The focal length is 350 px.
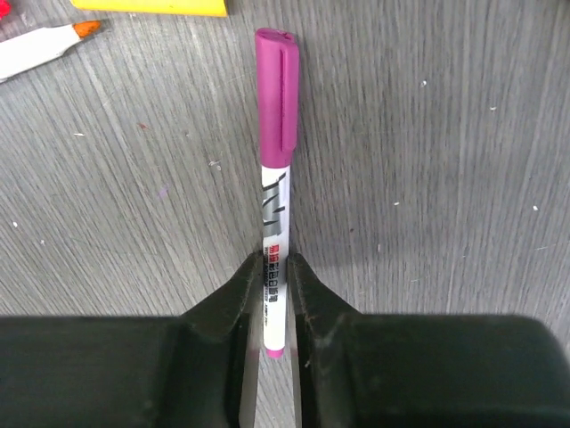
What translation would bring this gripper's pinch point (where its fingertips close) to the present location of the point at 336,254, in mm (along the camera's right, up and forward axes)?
(26, 2, 1)

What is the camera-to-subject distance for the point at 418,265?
0.508 ft

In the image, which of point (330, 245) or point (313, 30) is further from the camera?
point (330, 245)

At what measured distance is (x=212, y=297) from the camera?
94 mm

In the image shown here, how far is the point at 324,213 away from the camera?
14.0cm

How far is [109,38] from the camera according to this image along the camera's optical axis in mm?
106

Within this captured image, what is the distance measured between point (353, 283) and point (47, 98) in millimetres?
138

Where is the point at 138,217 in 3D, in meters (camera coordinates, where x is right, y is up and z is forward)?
(-0.056, 0.000, 0.139)

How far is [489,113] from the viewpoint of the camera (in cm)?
12.1

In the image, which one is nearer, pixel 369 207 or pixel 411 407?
pixel 411 407

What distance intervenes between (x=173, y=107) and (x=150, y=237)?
0.06 metres

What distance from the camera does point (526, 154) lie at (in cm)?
12.9

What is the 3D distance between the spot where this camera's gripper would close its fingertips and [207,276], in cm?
3.2

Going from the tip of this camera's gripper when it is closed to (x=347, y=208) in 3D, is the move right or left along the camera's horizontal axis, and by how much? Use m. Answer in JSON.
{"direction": "right", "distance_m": 0.029}

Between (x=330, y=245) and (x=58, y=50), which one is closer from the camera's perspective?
(x=58, y=50)

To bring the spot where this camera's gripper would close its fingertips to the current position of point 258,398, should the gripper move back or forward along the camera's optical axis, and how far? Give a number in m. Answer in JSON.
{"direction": "forward", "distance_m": 0.054}

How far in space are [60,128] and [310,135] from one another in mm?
87

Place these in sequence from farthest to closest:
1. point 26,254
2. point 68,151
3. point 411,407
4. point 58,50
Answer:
1. point 26,254
2. point 68,151
3. point 58,50
4. point 411,407

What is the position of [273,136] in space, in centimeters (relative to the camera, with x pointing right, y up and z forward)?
(-0.2, 2.6, 11.4)

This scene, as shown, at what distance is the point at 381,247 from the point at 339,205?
2.9 cm

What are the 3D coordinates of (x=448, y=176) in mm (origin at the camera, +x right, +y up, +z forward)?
(64, 16, 133)

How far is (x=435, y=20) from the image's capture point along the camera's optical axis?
10.5 centimetres

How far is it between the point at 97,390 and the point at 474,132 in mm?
135

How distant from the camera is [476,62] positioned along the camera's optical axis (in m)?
0.11

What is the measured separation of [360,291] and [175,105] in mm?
111

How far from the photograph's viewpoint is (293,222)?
142 mm

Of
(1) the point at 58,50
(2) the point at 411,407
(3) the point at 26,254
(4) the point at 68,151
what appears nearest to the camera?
(2) the point at 411,407
